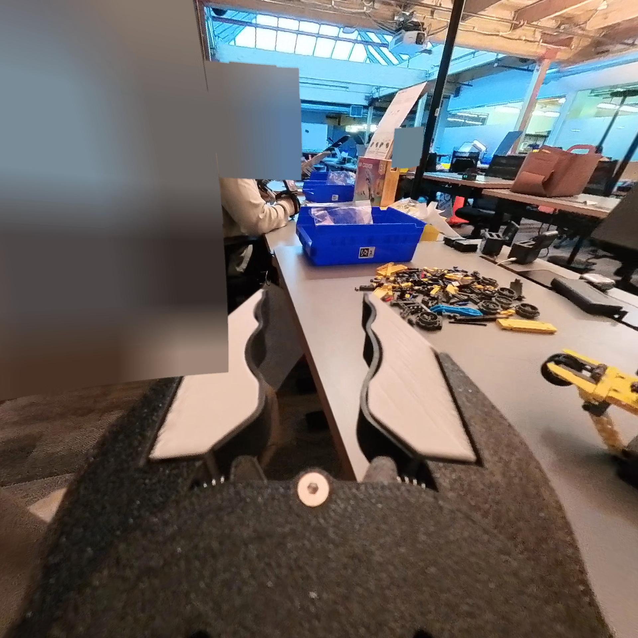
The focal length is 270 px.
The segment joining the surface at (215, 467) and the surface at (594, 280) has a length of eight hundred sixty millimetres.
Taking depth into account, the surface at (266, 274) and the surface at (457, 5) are one thousand six hundred thirty-one millimetres apart.
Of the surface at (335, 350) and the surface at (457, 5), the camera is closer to the surface at (335, 350).
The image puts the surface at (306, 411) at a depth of one thousand one hundred eighty-four millimetres.
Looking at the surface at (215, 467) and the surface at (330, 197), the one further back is the surface at (330, 197).
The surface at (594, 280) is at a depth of six hundred ten millimetres.
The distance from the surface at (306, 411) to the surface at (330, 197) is one thousand two hundred seventy-seven millimetres.
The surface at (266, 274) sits eight hundred sixty-three millimetres from the camera.
